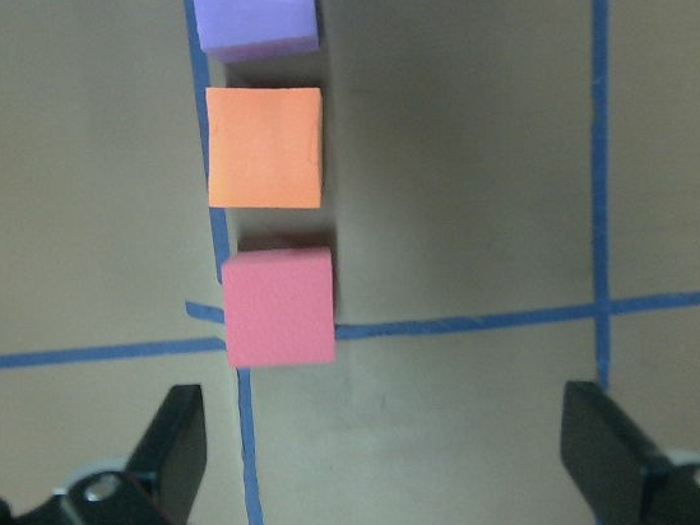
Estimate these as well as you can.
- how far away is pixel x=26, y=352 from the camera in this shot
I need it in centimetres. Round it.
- 39 cm.
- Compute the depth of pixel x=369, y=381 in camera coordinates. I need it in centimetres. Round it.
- 40 cm.
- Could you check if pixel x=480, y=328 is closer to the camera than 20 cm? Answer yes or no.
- No.
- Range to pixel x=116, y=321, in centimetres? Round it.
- 38 cm.
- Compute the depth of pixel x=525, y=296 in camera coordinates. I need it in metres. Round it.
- 0.39 m.
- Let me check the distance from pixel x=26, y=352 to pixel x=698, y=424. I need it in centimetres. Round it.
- 45 cm.
